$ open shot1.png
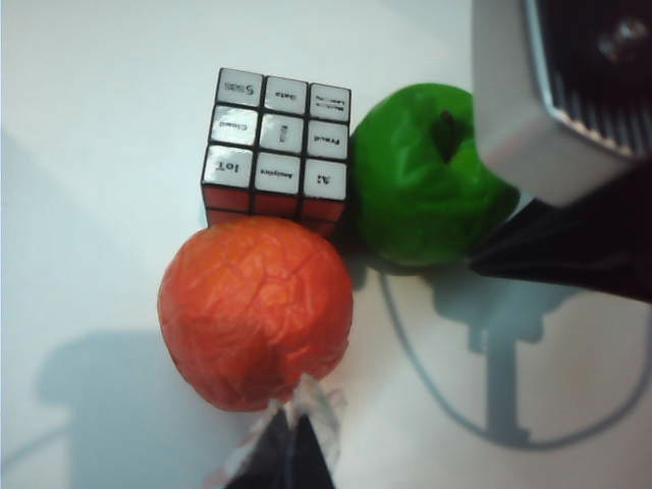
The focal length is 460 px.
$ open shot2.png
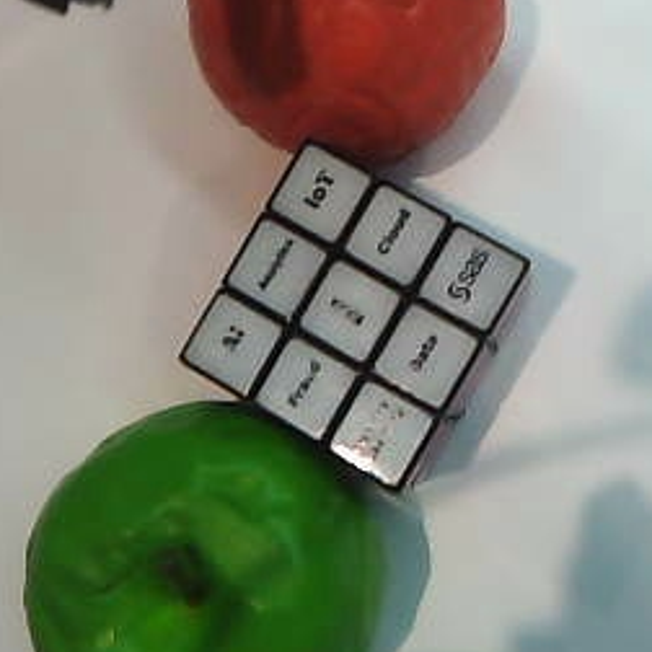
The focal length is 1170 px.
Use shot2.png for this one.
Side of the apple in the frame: left.
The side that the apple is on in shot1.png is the right.
